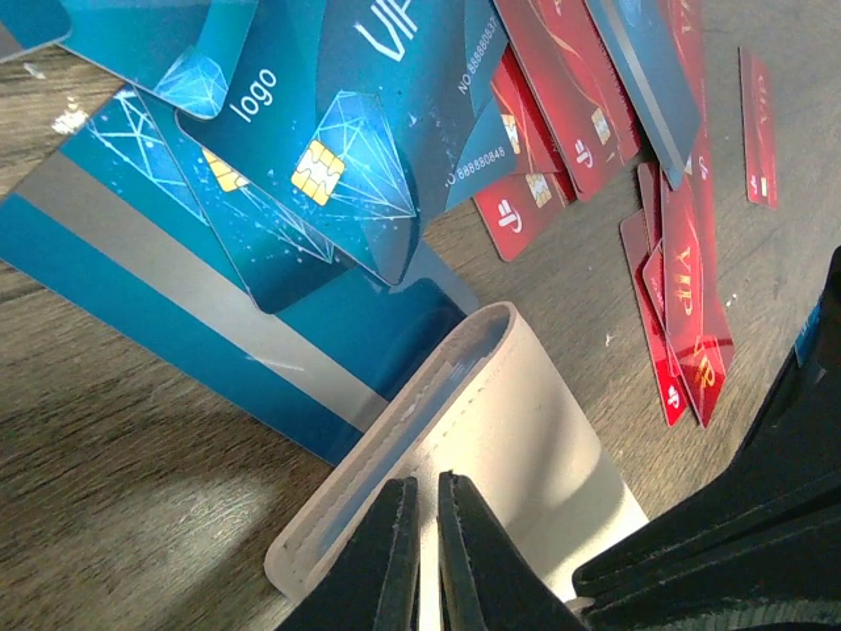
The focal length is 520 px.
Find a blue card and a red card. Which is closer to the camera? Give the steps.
Blue card: pixel (174, 49), depth ≈ 8.4 cm
Red card: pixel (757, 112), depth ≈ 29.5 cm
Comparison: 8.4 < 29.5
Closer to the camera: blue card
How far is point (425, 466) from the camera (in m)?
0.101
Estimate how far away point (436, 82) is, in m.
0.123
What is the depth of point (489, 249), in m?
0.138
